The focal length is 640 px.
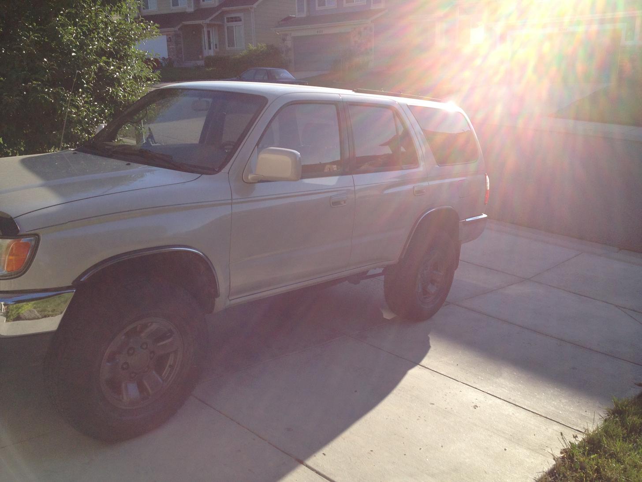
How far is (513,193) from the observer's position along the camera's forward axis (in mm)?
10828

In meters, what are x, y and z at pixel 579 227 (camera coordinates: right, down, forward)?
(3.93, -0.20, 9.80)

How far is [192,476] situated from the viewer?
339 centimetres

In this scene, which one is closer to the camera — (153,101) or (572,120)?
(153,101)

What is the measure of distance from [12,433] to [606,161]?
9.59 metres

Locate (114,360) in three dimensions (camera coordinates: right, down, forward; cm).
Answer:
(-113, 65, 352)

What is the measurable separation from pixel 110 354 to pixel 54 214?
0.82 metres

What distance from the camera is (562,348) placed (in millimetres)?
5512

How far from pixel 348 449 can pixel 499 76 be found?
34.2m

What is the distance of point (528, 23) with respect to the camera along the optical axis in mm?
33156

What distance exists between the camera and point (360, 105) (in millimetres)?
5000

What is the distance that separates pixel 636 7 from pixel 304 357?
31.6 m

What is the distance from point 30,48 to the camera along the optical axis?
6.81 meters

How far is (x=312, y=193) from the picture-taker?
4.46m

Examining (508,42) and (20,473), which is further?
(508,42)

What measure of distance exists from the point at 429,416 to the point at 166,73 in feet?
135

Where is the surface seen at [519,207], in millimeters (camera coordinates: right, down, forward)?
(3256, -554, 10578)

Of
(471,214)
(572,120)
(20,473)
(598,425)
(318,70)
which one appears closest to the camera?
(20,473)

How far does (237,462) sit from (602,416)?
2529 mm

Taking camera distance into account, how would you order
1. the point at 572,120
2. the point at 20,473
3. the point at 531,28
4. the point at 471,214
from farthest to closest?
1. the point at 531,28
2. the point at 572,120
3. the point at 471,214
4. the point at 20,473

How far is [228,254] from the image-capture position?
3.97 meters

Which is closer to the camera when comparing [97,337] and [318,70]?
[97,337]

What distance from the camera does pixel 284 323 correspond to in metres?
5.56
